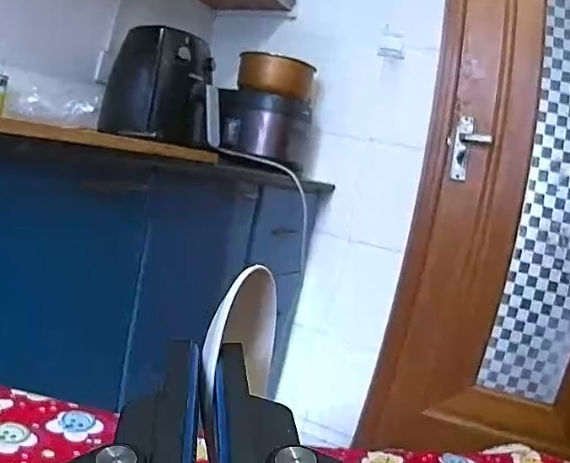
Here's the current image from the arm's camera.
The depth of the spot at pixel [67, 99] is 95 cm.
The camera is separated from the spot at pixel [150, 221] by 87 cm.
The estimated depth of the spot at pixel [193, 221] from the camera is 99 cm.
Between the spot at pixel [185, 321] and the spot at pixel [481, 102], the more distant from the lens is the spot at pixel [481, 102].
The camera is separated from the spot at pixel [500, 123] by 135 cm.
